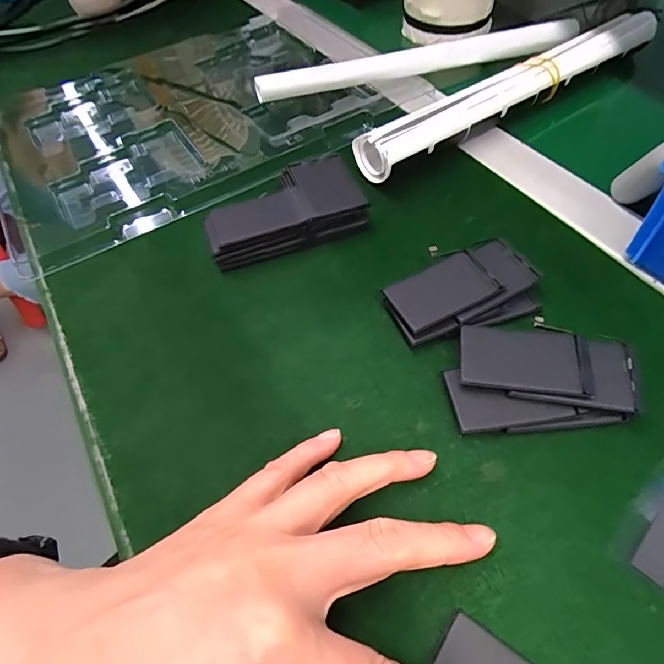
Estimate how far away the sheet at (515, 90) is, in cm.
33.3
